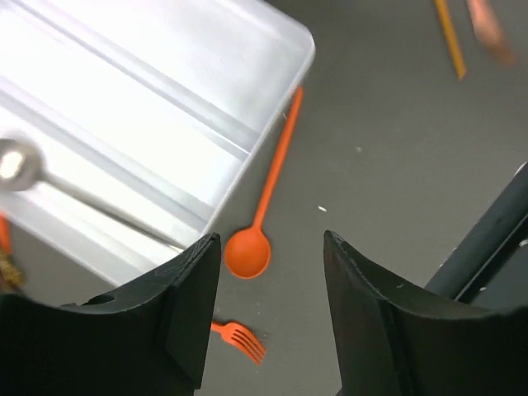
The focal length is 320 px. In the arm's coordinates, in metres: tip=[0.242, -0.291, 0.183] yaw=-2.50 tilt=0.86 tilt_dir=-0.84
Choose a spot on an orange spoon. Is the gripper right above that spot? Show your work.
Orange spoon: at (247, 252)
Where the gripper would land: (289, 216)
Error right in the image ≈ -0.039 m
Error up in the image ≈ -0.033 m
Image right, in the arm's axes = (cos(yaw), sin(yaw)) = (cos(-2.50), sin(-2.50)) = (-0.801, -0.598)
Image up, in the arm's axes = (-sin(yaw), cos(yaw)) = (0.598, -0.801)
Move = error right × image right + error up × image up = -0.039 × (-0.801, -0.598) + (-0.033) × (0.598, -0.801) = (0.012, 0.050) m
Goal = tip + move = (0.242, -0.291) + (0.012, 0.050) = (0.254, -0.241) m
Distance to move = √(0.012² + 0.050²) = 0.051 m
Lined up (within 0.02 m)? 0.051 ≥ 0.02, so no
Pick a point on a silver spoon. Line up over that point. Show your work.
Silver spoon: at (16, 161)
Where the gripper would land: (289, 216)
Error right in the image ≈ -0.246 m
Error up in the image ≈ 0.052 m
Image right, in the arm's axes = (cos(yaw), sin(yaw)) = (cos(-2.50), sin(-2.50)) = (-0.801, -0.598)
Image up, in the arm's axes = (-sin(yaw), cos(yaw)) = (0.598, -0.801)
Move = error right × image right + error up × image up = -0.246 × (-0.801, -0.598) + 0.052 × (0.598, -0.801) = (0.228, 0.105) m
Goal = tip + move = (0.242, -0.291) + (0.228, 0.105) = (0.470, -0.186) m
Distance to move = √(0.228² + 0.105²) = 0.251 m
Lined up before moving (within 0.02 m)? 0.251 ≥ 0.02, so no
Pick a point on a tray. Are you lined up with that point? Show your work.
Tray: at (148, 124)
Where the gripper would land: (289, 216)
Error right in the image ≈ -0.130 m
Error up in the image ≈ 0.086 m
Image right, in the arm's axes = (cos(yaw), sin(yaw)) = (cos(-2.50), sin(-2.50)) = (-0.801, -0.598)
Image up, in the arm's axes = (-sin(yaw), cos(yaw)) = (0.598, -0.801)
Move = error right × image right + error up × image up = -0.130 × (-0.801, -0.598) + 0.086 × (0.598, -0.801) = (0.156, 0.009) m
Goal = tip + move = (0.242, -0.291) + (0.156, 0.009) = (0.398, -0.282) m
Distance to move = √(0.156² + 0.009²) = 0.156 m
Lined up (within 0.02 m)? 0.156 ≥ 0.02, so no
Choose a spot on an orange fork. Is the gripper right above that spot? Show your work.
Orange fork: at (239, 337)
Where the gripper would land: (289, 216)
Error right in the image ≈ -0.050 m
Error up in the image ≈ -0.120 m
Image right, in the arm's axes = (cos(yaw), sin(yaw)) = (cos(-2.50), sin(-2.50)) = (-0.801, -0.598)
Image up, in the arm's axes = (-sin(yaw), cos(yaw)) = (0.598, -0.801)
Move = error right × image right + error up × image up = -0.050 × (-0.801, -0.598) + (-0.120) × (0.598, -0.801) = (-0.032, 0.126) m
Goal = tip + move = (0.242, -0.291) + (-0.032, 0.126) = (0.210, -0.165) m
Distance to move = √((-0.032)² + 0.126²) = 0.130 m
Lined up (within 0.02 m)? 0.130 ≥ 0.02, so no
